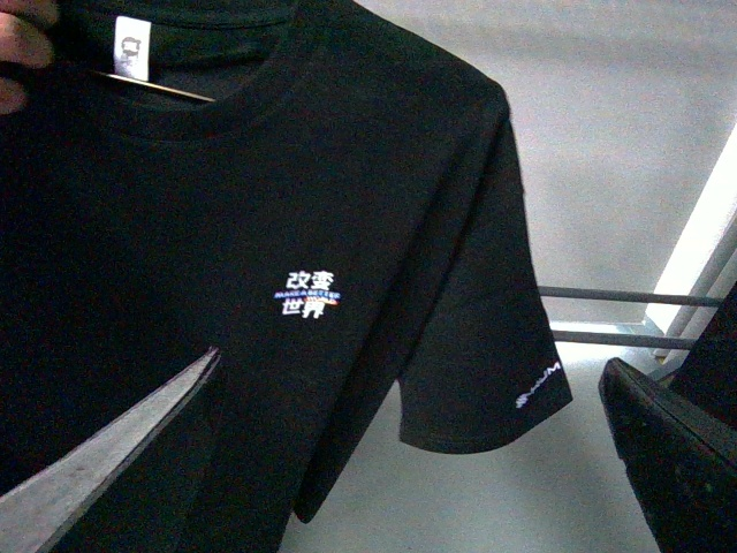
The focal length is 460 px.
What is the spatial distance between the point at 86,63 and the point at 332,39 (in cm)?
12.7

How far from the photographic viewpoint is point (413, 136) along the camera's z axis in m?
0.263

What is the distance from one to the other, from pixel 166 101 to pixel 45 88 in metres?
0.055

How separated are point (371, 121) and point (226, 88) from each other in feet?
0.264

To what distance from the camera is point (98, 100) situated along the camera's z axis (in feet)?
0.743

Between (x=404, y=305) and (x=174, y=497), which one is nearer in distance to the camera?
(x=174, y=497)

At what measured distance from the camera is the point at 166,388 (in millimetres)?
84

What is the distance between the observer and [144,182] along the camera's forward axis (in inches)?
9.57

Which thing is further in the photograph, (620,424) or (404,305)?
(404,305)

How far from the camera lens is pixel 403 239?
0.941ft

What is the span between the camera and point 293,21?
0.763 ft

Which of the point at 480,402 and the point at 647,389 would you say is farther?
the point at 480,402

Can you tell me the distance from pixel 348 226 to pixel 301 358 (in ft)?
0.359

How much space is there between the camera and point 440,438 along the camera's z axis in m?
0.344

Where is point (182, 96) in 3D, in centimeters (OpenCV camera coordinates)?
(-9.9, -9.9, 24.3)

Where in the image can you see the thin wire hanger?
(156, 86)

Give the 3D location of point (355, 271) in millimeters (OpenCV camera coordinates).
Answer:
(-9, -8, 303)

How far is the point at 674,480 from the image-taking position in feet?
0.260
